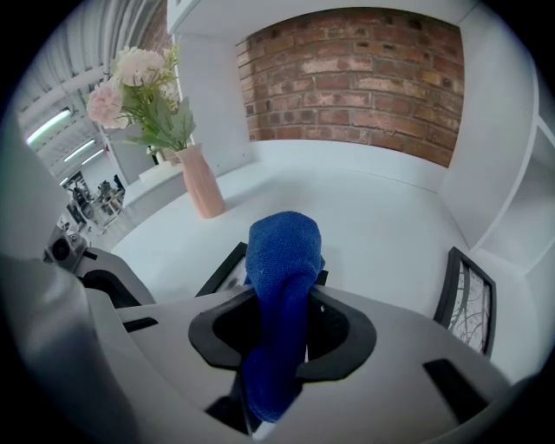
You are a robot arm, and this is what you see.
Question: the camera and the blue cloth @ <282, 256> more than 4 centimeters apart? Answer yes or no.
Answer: Yes.

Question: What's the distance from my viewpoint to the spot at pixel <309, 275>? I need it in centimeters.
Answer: 8.8 centimeters.

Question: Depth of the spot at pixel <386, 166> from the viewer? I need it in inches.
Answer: 11.9 inches.

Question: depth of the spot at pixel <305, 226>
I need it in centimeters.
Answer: 10.7 centimeters.

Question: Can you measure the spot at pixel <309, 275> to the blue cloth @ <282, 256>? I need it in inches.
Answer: 0.9 inches.

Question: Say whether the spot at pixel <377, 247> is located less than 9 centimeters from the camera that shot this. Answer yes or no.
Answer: No.

